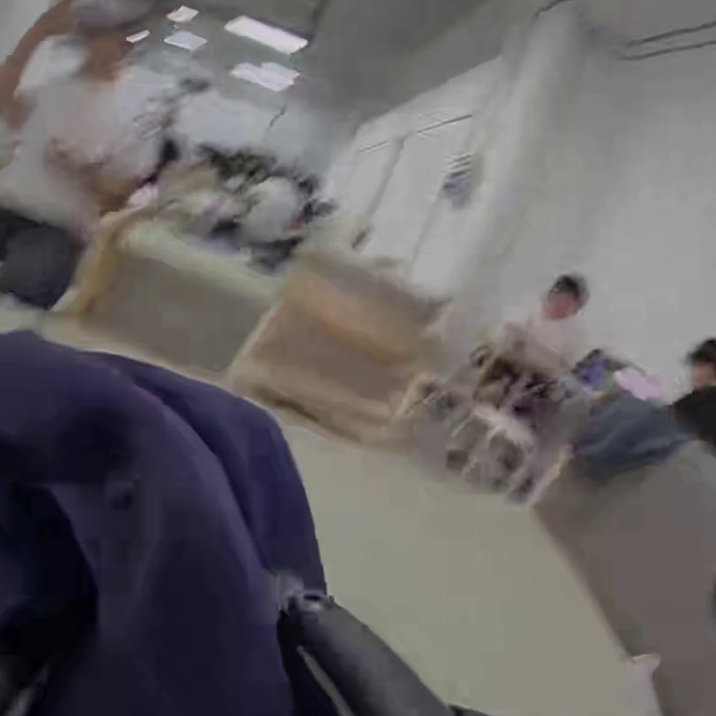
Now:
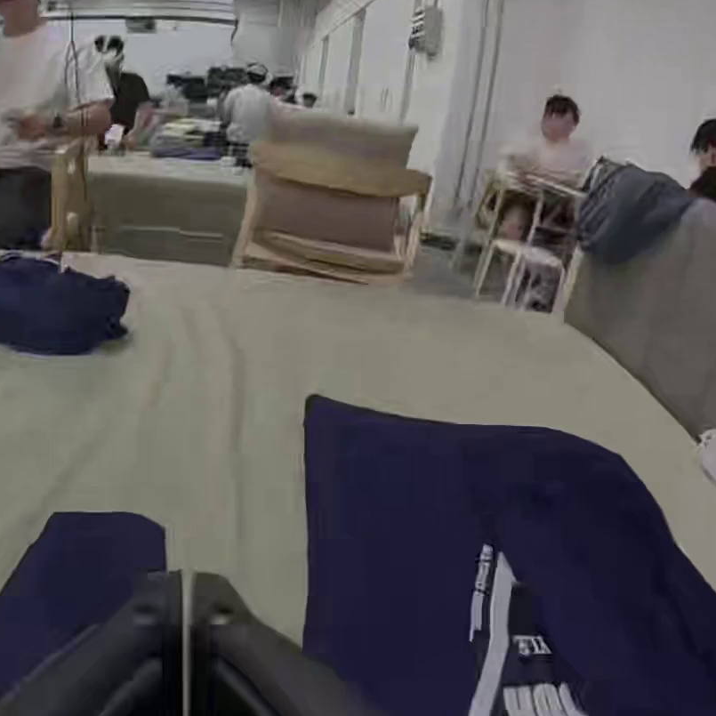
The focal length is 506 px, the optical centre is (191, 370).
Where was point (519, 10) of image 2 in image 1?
[557, 181]
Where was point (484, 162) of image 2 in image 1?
[482, 318]
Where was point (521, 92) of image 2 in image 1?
[536, 262]
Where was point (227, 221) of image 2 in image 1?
[231, 321]
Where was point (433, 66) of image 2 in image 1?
[459, 212]
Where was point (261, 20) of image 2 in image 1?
[306, 115]
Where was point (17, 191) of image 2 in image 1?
[48, 247]
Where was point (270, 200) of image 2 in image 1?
[287, 326]
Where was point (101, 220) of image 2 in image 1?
[110, 284]
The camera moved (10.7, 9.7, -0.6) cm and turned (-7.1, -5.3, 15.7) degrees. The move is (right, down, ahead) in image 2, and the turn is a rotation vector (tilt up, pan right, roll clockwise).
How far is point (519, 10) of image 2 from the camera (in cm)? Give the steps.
Match in image 1: (557, 181)
Lens distortion: too large to triangulate
Depth by eye ≈ 245.3 cm
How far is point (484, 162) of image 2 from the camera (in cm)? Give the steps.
Match in image 1: (482, 318)
Lens distortion: too large to triangulate
Depth by eye ≈ 306.6 cm
